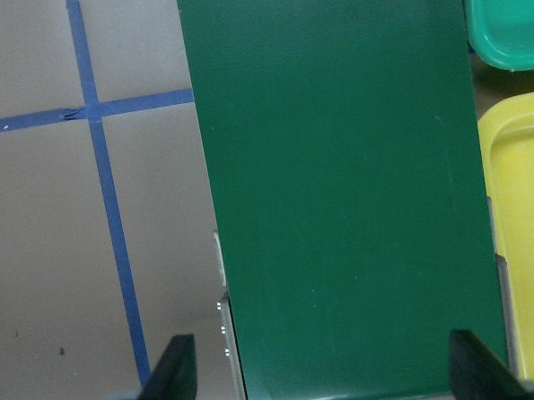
the long dark-green conveyor belt at (332,80) approach depth from the gripper tips (cm) ... 7.7
lateral correction for the long dark-green conveyor belt at (332,80) ... right
hand-cam up/down offset from the tool axis to the long dark-green conveyor belt at (332,80) (cm) ... 11.0 up
